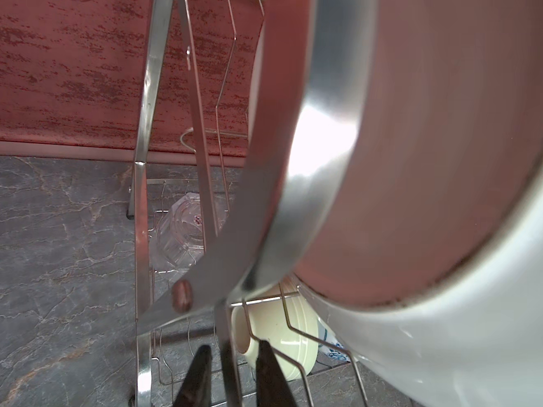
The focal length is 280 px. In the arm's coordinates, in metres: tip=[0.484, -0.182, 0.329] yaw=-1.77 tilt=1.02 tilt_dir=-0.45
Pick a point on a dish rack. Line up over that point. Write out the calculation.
Dish rack: pixel (169, 340)
Going straight down, the gripper lands at: (230, 360)
Error right in the picture ≈ 0.039 m (as if seen from straight overhead; perspective puts the point's pixel left of the landing spot)
Error up in the picture ≈ 0.026 m
Picture right, in the arm's axes = (cos(yaw), sin(yaw)) = (cos(-1.77), sin(-1.77)) = (-0.198, -0.980)
Picture up, in the arm's axes = (-sin(yaw), cos(yaw)) = (0.980, -0.198)
Move = error right × picture right + error up × picture up = 0.039 × (-0.198, -0.980) + 0.026 × (0.980, -0.198) = (0.018, -0.043) m
Target = tip + move = (0.484, -0.182) + (0.018, -0.043) = (0.502, -0.225) m
Distance to move = √(0.018² + (-0.043)²) = 0.047 m
Lined up to begin with (within 0.02 m)? 0.047 ≥ 0.02, so no
